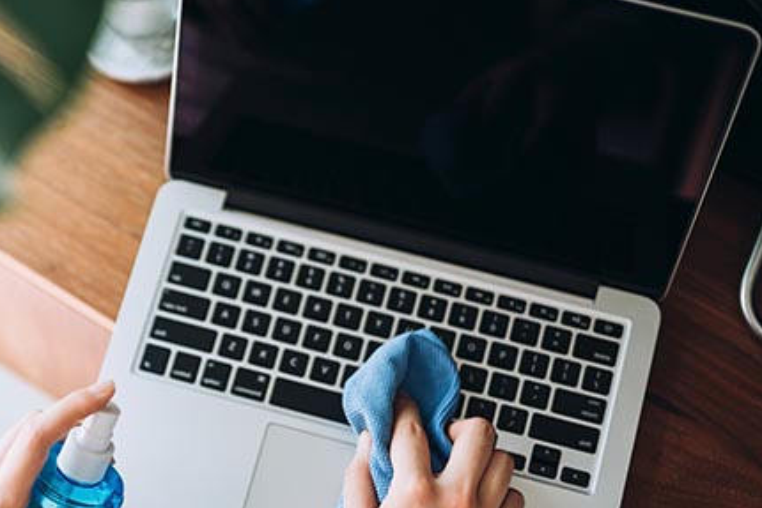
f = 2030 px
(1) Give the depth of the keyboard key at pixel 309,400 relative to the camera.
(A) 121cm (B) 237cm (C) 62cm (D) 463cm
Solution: (A)
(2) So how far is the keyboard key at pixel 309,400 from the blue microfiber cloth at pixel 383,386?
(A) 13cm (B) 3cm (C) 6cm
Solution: (C)
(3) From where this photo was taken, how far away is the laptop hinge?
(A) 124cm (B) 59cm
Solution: (A)
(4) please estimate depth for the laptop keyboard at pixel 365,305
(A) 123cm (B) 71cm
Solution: (A)
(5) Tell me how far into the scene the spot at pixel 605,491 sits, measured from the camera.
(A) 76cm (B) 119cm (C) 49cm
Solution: (B)
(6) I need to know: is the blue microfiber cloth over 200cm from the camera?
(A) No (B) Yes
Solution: (A)
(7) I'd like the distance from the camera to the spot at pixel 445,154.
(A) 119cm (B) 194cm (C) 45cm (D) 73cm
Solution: (A)
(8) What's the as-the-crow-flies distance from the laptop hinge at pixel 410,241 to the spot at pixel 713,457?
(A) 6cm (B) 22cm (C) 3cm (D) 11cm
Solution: (B)
